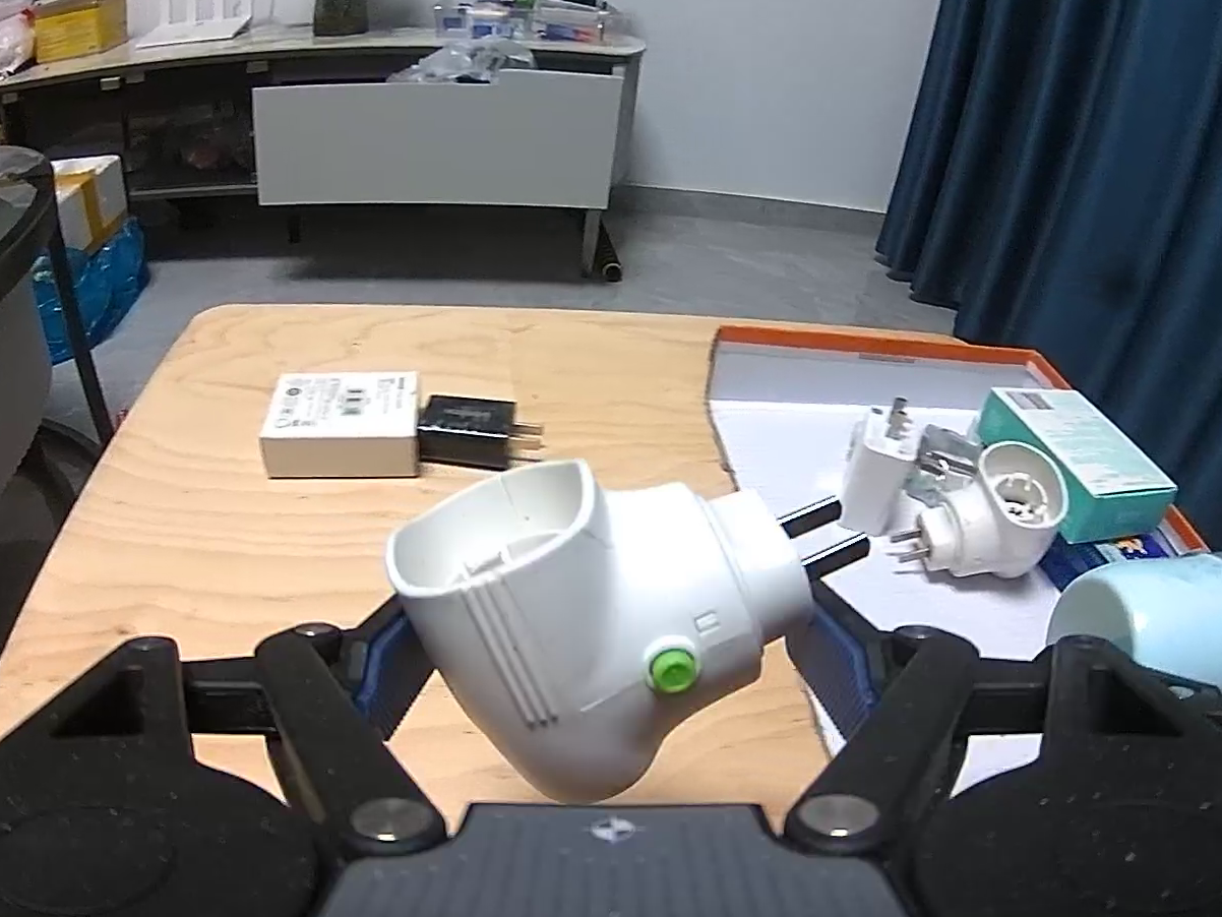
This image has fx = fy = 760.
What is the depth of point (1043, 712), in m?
0.09
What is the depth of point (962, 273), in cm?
148.7
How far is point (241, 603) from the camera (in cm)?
27.7
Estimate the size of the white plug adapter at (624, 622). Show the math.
Real span ~ 5.1 cm
Endpoints: (515, 468), (691, 716)
Span in pixels = sqrt((691 - 515)**2 + (716 - 468)**2) = 304 px
